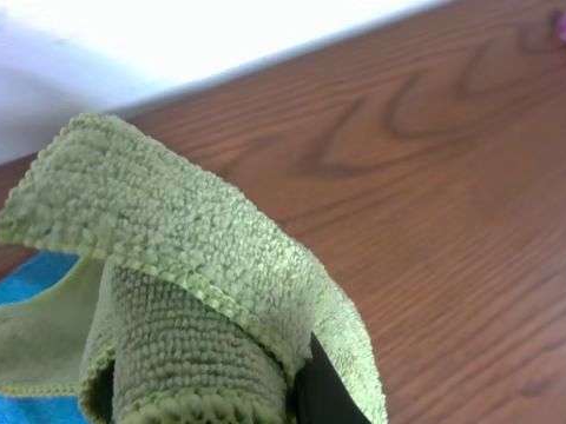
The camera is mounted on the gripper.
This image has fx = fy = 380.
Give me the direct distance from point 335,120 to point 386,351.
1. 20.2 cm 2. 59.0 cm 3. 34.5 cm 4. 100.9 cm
1
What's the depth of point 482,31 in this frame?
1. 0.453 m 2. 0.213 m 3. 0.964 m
1
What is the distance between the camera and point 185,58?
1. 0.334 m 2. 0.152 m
1
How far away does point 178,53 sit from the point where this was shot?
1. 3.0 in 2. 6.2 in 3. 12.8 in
3
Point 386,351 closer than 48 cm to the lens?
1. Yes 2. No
1
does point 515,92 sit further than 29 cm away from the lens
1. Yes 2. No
1
